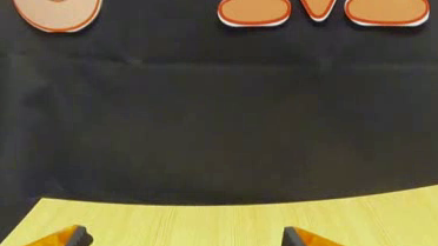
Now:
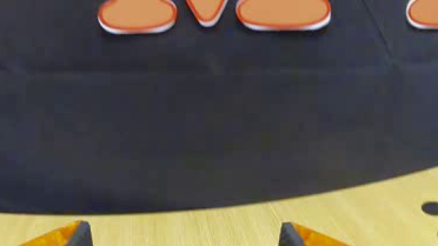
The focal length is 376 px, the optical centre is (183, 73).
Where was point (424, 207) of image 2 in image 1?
out of view
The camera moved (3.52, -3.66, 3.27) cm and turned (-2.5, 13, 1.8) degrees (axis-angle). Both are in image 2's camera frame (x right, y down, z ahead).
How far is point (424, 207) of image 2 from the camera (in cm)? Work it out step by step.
In image 1: out of view, so can't triangulate
Depth by eye ~ 57.0 cm
